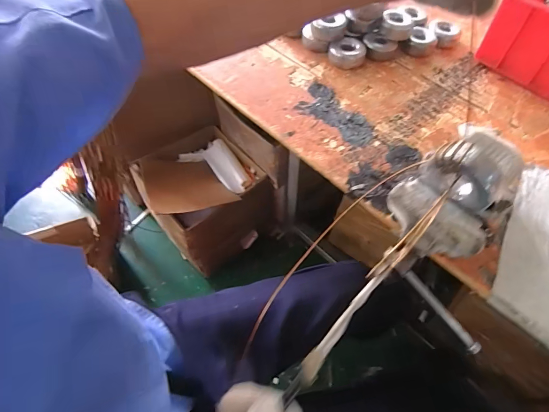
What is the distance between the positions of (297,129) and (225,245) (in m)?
0.625

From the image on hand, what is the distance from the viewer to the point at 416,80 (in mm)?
656

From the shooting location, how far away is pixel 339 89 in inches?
25.37

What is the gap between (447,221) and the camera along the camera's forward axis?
34.3 cm

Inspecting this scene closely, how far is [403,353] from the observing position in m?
1.040

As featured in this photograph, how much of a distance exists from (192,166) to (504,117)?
909 mm

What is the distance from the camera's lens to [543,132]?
579 mm

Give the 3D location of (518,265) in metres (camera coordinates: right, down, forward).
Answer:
(0.336, 0.082, 0.449)

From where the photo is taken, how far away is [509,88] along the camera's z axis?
2.109 feet

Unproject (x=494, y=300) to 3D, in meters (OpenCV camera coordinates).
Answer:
(0.287, 0.124, 0.430)

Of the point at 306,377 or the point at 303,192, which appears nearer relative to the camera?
the point at 306,377

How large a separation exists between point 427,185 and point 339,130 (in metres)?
0.254

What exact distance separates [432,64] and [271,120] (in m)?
0.374

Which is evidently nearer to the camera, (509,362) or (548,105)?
(548,105)

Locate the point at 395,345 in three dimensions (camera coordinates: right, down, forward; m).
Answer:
(0.381, 0.437, 1.060)

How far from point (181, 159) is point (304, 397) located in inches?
33.50

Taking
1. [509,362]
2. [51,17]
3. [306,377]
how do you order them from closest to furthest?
[51,17] < [306,377] < [509,362]

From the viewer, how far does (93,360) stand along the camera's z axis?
299mm

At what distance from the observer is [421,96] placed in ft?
2.069

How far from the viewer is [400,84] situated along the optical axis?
2.131ft

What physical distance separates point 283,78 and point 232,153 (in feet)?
1.655

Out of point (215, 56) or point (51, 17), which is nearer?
point (51, 17)

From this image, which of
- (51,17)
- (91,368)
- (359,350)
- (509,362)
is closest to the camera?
(51,17)
